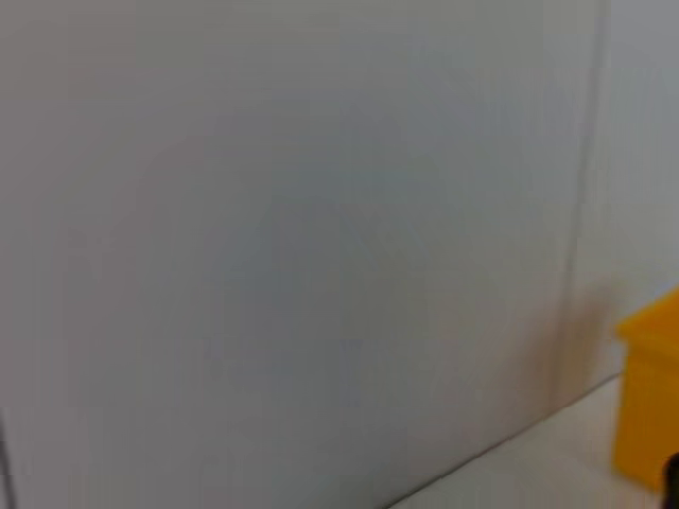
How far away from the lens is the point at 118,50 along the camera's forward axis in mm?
329

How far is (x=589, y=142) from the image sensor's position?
61.6 centimetres

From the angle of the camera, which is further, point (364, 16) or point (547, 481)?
point (547, 481)

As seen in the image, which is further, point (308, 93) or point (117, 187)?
point (308, 93)

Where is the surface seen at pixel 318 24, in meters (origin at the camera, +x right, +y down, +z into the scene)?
(-0.008, -0.141, 0.394)

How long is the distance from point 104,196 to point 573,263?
0.477 metres

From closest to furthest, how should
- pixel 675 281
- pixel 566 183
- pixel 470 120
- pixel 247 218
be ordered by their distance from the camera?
pixel 247 218 → pixel 470 120 → pixel 566 183 → pixel 675 281

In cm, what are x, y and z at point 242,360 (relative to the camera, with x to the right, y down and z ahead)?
(-5.9, 6.8, 42.5)

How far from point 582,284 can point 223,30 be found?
0.472 meters

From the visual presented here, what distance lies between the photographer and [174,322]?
0.387 m

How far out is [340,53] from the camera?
40.9 cm

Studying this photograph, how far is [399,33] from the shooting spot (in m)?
0.427

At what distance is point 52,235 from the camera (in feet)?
1.087

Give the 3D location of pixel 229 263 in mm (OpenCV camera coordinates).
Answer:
(-64, 4, 400)

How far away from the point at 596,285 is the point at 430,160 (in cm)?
31.6

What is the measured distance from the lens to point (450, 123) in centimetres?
48.1

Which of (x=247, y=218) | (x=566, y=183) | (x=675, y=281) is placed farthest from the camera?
(x=675, y=281)

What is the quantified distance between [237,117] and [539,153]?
310 millimetres

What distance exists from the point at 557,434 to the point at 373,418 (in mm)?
233

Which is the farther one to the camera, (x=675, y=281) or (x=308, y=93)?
(x=675, y=281)

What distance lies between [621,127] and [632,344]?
236 mm

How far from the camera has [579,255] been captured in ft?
2.147

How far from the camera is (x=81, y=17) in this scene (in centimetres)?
31.5
